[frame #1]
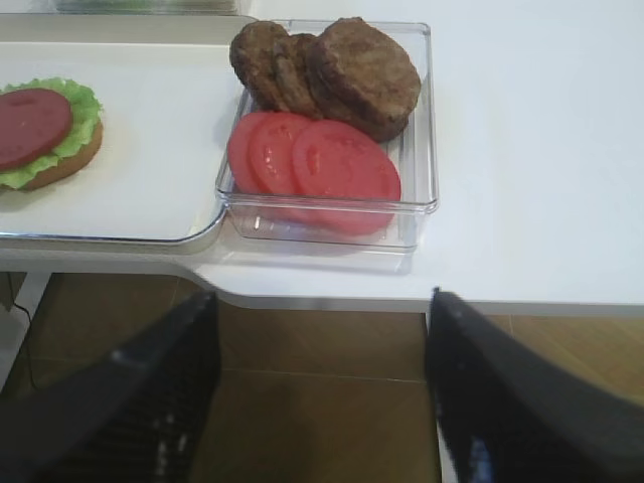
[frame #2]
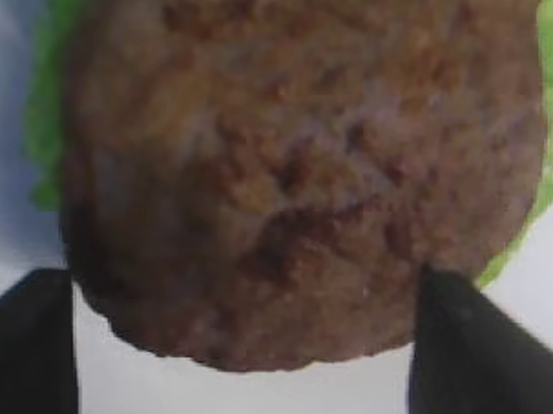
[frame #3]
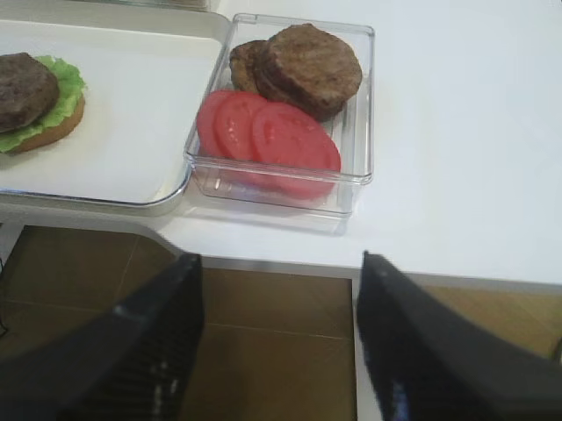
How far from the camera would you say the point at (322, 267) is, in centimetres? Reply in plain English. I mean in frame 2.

Close to 15.5 cm.

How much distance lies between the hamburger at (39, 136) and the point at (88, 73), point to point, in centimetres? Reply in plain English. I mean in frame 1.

They're about 11.6 cm apart.

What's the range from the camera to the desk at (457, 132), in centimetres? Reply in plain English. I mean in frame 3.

39.3 cm or so.

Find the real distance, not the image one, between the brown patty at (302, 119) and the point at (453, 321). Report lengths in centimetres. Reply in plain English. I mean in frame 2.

Around 5.3 cm, point to point.

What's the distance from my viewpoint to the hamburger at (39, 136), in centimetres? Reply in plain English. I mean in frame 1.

The depth is 34.5 cm.

